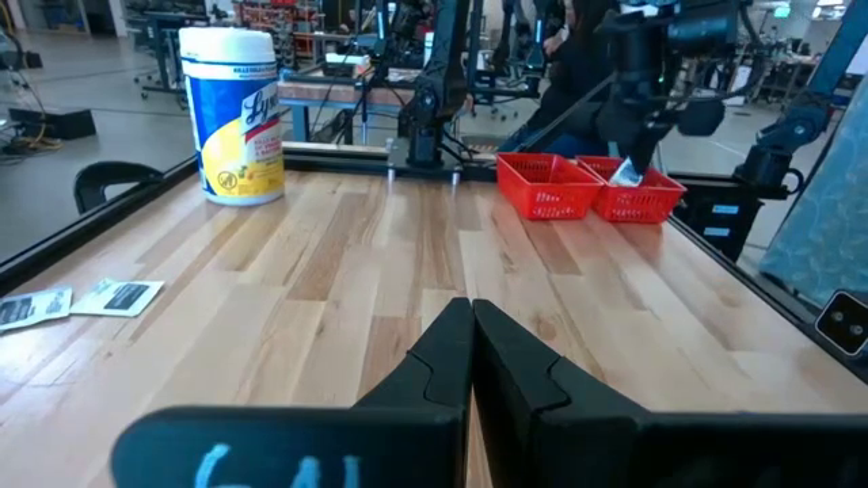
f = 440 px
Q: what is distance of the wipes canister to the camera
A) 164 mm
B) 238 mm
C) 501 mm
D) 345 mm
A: C) 501 mm
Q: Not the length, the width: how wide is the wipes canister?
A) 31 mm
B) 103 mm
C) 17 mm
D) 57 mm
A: B) 103 mm
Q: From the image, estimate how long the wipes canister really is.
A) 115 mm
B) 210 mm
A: B) 210 mm
